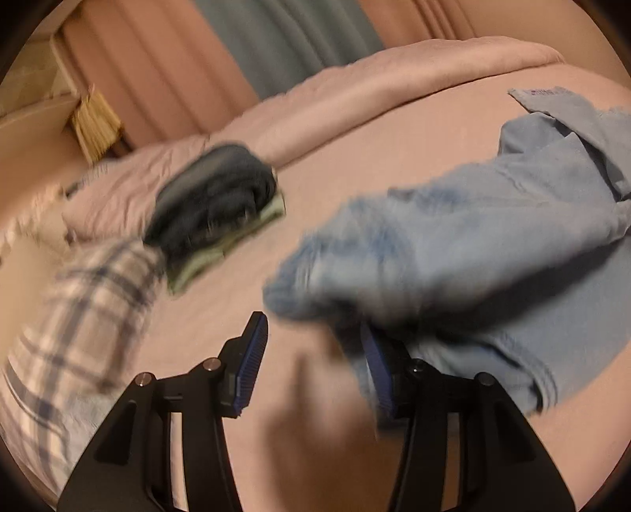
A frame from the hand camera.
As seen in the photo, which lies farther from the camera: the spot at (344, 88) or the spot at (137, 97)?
the spot at (137, 97)
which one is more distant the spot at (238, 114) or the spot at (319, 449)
the spot at (238, 114)
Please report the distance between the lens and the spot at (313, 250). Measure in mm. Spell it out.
ninety-three millimetres
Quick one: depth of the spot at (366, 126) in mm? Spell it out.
four hundred thirty millimetres
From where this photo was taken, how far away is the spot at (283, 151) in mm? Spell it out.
four hundred forty-six millimetres
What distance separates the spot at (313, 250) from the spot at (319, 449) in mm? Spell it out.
one hundred nine millimetres
